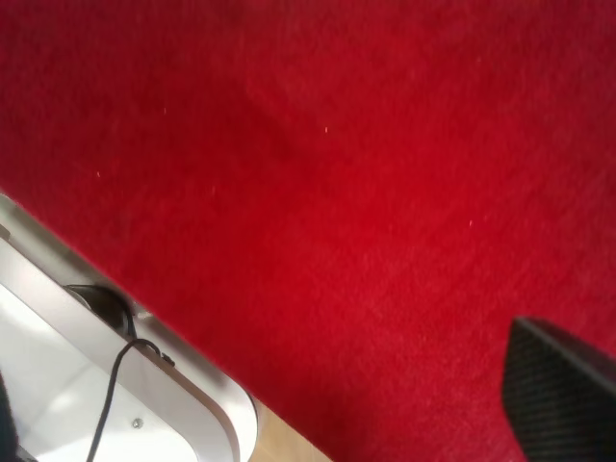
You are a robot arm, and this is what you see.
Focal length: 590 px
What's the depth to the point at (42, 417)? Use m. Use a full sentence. Seen from the camera, the point at (42, 417) lies at a depth of 0.615 metres.
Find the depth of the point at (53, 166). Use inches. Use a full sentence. The point at (53, 166) lies at roughly 15.6 inches from the camera.
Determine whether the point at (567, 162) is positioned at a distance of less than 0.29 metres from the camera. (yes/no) no
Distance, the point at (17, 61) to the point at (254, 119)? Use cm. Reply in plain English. Straight-line distance, the point at (17, 61) to the point at (254, 119): 16.7 centimetres.
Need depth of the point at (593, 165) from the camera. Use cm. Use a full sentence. From the viewpoint of this photo, the point at (593, 165) is 38.0 centimetres away.
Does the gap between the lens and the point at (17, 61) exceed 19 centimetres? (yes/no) yes
